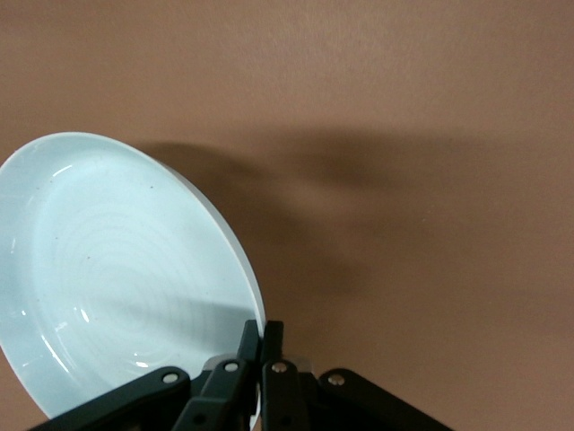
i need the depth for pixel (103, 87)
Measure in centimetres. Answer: ~22.5 cm.
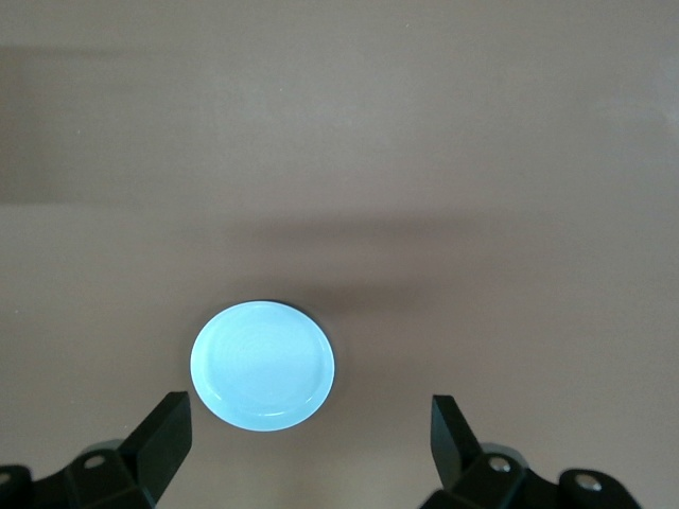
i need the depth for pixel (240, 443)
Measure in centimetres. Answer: ~57.9 cm.
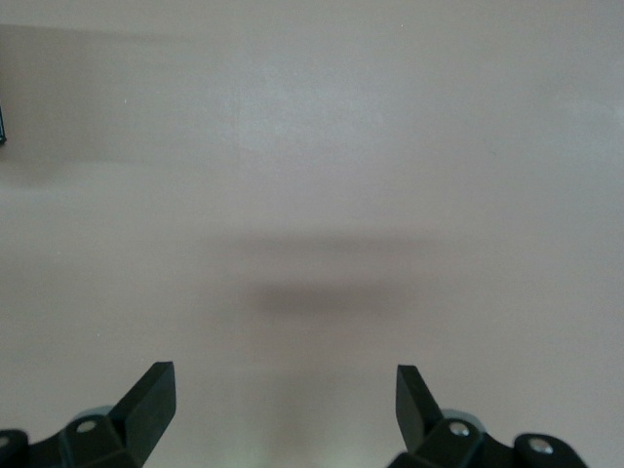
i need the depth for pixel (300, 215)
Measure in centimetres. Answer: ~56.3 cm.
